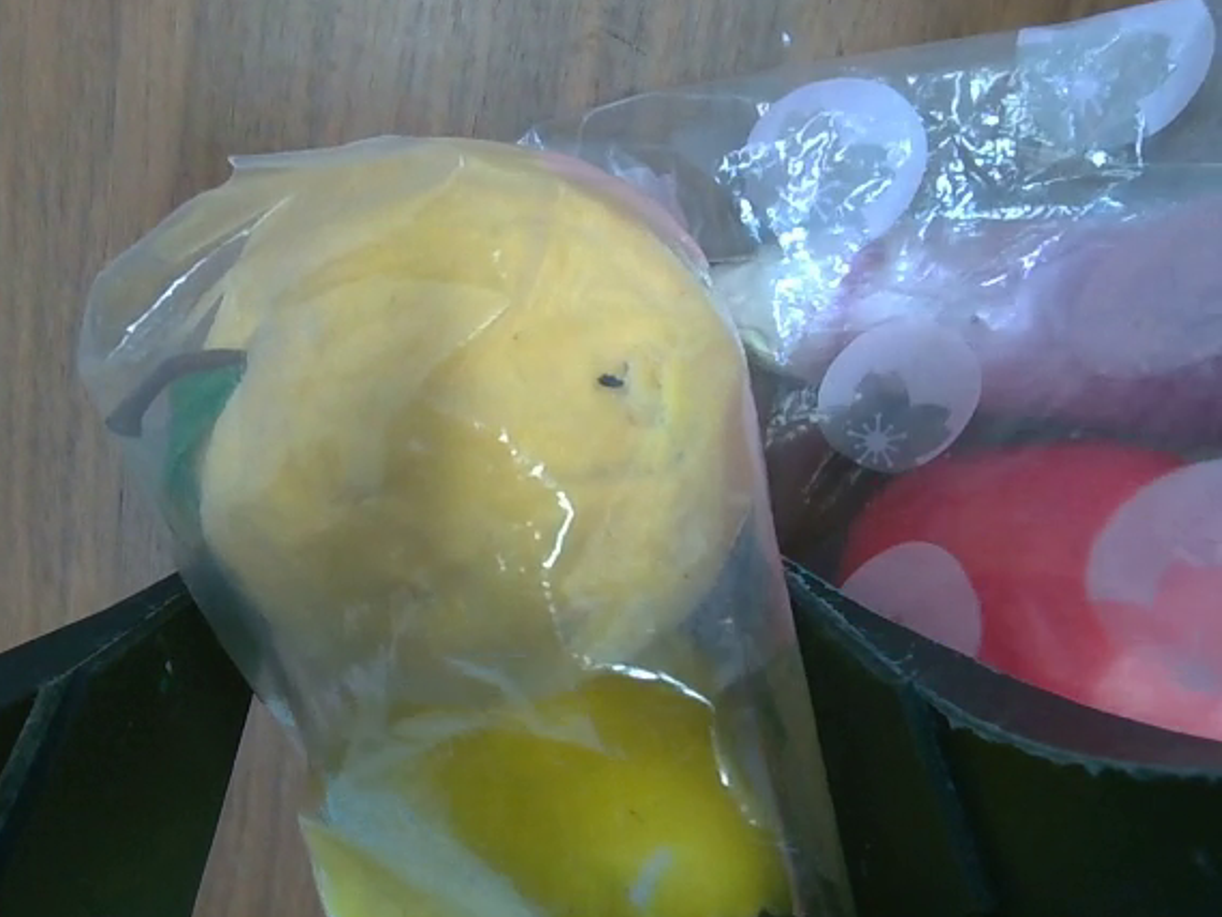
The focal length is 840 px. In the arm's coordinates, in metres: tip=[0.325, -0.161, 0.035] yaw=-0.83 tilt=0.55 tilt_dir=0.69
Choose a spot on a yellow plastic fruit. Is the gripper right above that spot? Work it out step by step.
Yellow plastic fruit: at (593, 808)
Spot straight below the gripper: (502, 561)
Offset right in the picture ≈ 0.011 m
Offset up in the picture ≈ -0.006 m
Picture right, in the arm's axes = (cos(yaw), sin(yaw)) = (cos(-0.83), sin(-0.83)) = (0.675, -0.738)
Picture up, in the arm's axes = (-sin(yaw), cos(yaw)) = (0.738, 0.675)
Move = offset right × picture right + offset up × picture up = 0.011 × (0.675, -0.738) + (-0.006) × (0.738, 0.675) = (0.003, -0.012) m
Goal = tip + move = (0.325, -0.161) + (0.003, -0.012) = (0.328, -0.173) m
Distance to move = √(0.003² + (-0.012)²) = 0.012 m
Lined up (within 0.02 m)? 0.012 < 0.02, so yes
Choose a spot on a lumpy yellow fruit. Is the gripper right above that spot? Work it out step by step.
Lumpy yellow fruit: at (479, 471)
Spot straight below the gripper: (502, 561)
Offset right in the picture ≈ -0.002 m
Offset up in the picture ≈ 0.034 m
Picture right, in the arm's axes = (cos(yaw), sin(yaw)) = (cos(-0.83), sin(-0.83)) = (0.675, -0.738)
Picture up, in the arm's axes = (-sin(yaw), cos(yaw)) = (0.738, 0.675)
Move = offset right × picture right + offset up × picture up = -0.002 × (0.675, -0.738) + 0.034 × (0.738, 0.675) = (0.024, 0.024) m
Goal = tip + move = (0.325, -0.161) + (0.024, 0.024) = (0.349, -0.137) m
Distance to move = √(0.024² + 0.024²) = 0.034 m
Lined up (within 0.02 m)? 0.034 ≥ 0.02, so no
